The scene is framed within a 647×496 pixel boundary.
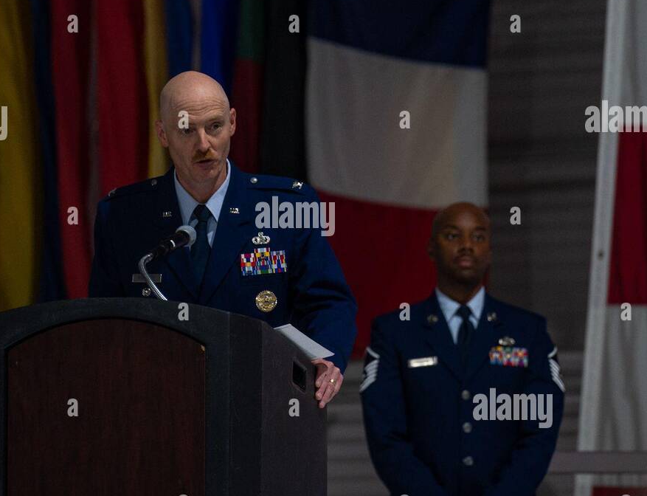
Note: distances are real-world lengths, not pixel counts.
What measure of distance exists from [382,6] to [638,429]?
101 inches

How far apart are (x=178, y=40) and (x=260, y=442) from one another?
6.94 meters

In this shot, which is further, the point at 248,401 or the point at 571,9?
the point at 571,9

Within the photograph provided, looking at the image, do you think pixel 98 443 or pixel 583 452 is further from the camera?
pixel 583 452

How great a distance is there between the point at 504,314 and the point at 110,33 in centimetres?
344

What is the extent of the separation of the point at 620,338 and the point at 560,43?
2.77m

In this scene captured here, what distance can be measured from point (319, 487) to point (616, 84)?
4.94m

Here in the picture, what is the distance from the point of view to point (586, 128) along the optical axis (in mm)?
11536

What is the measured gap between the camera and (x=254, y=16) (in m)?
10.6

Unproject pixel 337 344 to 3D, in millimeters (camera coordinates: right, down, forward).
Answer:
(25, 172, 4922)

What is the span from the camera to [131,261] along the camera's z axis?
199 inches

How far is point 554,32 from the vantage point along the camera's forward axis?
38.1 feet

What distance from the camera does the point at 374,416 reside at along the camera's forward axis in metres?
7.30

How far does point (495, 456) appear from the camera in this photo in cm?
731

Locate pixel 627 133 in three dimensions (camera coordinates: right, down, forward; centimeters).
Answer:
(103, -38, 930)

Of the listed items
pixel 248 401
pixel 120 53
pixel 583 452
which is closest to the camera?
pixel 248 401

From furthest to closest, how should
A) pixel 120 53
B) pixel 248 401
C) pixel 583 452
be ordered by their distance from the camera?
pixel 120 53
pixel 583 452
pixel 248 401

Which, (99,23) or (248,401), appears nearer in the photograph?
(248,401)

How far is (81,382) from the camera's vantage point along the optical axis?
3.75 metres

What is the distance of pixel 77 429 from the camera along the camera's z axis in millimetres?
3739

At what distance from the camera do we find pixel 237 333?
12.2 feet

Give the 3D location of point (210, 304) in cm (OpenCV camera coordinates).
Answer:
(-20, 10, 494)

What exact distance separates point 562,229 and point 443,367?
160 inches
